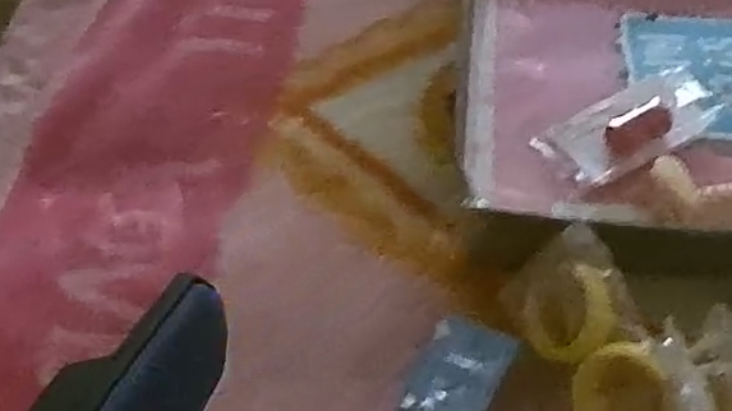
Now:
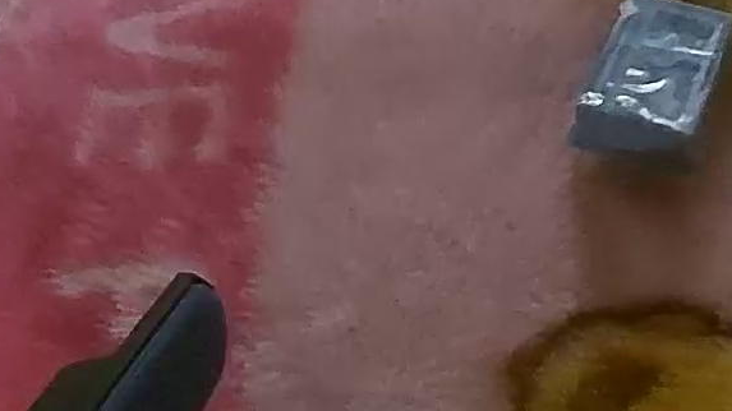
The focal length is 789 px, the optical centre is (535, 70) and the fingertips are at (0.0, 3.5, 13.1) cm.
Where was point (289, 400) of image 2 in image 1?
out of view
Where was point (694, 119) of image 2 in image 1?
out of view
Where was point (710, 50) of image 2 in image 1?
[496, 369]
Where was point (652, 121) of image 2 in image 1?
out of view
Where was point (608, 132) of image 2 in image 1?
out of view
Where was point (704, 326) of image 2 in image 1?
out of view
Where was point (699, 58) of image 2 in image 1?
[486, 374]
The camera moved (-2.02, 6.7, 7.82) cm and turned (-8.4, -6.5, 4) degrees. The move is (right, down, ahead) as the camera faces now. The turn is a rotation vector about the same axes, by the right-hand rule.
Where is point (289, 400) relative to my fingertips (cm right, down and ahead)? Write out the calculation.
Same point in image 1: out of view, so can't triangulate
Depth ≈ 15.7 cm
Right of the camera ≈ -5.4 cm
Down from the camera ≈ 7.3 cm
Offset = (right, down, depth) - fingertips = (-5.4, 7.3, 15.7) - (0.0, 3.5, 13.1) = (-5.4, 3.8, 2.6) cm
Is that point where the fingertips would close? no
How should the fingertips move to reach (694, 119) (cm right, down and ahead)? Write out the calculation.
Same point in image 1: out of view, so can't triangulate
Depth ≈ 17.3 cm
Right of the camera = (x - centre x) * depth / focal length = (694 - 535) * 17.3 / 789 = 3.5 cm
Down from the camera = (y - centre y) * depth / focal length = (119 - 70) * 17.3 / 789 = 1.1 cm
Offset = (right, down, depth) - fingertips = (3.5, 1.1, 17.3) - (0.0, 3.5, 13.1) = (3.5, -2.4, 4.2) cm
Is that point where the fingertips would close? no
